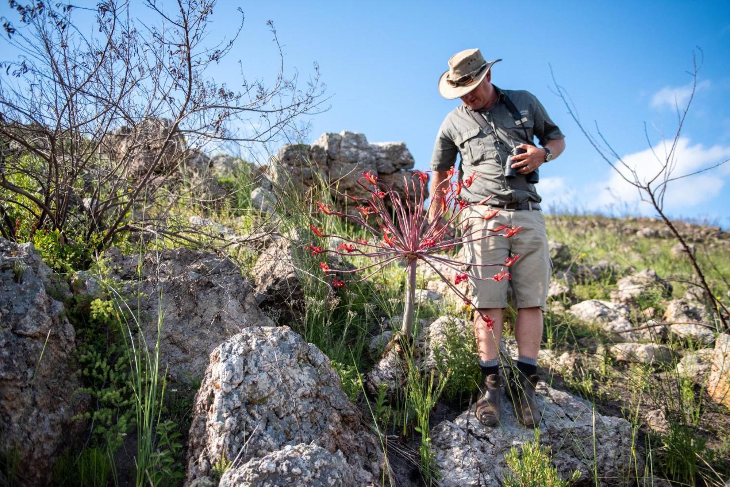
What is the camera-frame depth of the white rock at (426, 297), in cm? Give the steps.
Edges: (414, 296), (442, 297)
True size across the view ≈ 29.9 cm
Size in the image = √((442 − 414)² + (297 − 296)²) = 28 px
Focal length ≈ 490 px
Distance = focal length × true size / size in the image = 490 × 29.9 / 28 = 523.2 cm
